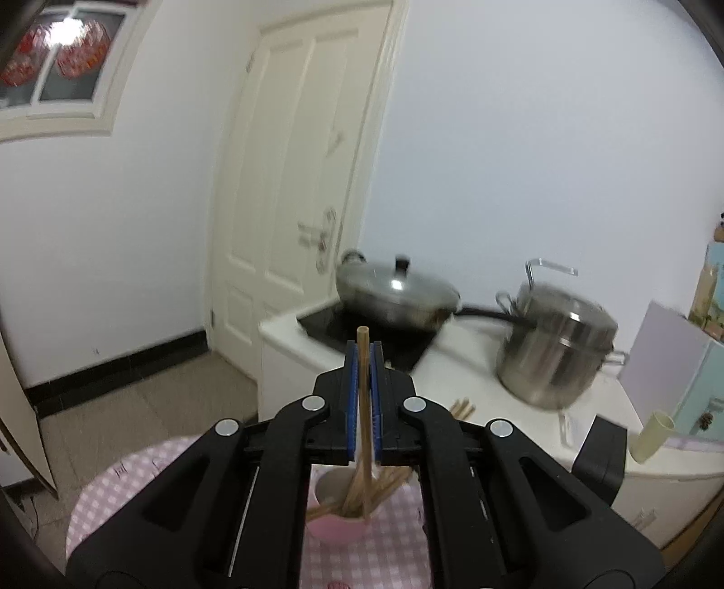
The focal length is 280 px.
the surface at 412,404 camera range (cm): 7.5
the surface at 270,360 camera range (cm): 58.8
the surface at 232,340 camera range (cm): 146.8
